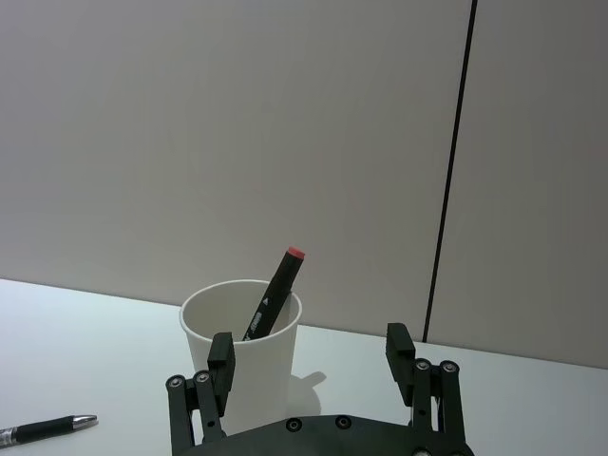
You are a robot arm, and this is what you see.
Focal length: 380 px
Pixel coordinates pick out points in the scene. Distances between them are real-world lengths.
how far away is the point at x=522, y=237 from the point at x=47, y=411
roughly 0.473 metres
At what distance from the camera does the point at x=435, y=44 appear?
roughly 0.319 metres
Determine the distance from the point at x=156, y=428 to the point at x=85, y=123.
roughly 0.331 metres
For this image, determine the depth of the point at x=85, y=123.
roughly 0.421 metres
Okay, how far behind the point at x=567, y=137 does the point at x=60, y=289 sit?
roughly 0.180 metres
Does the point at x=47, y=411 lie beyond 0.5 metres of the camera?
no
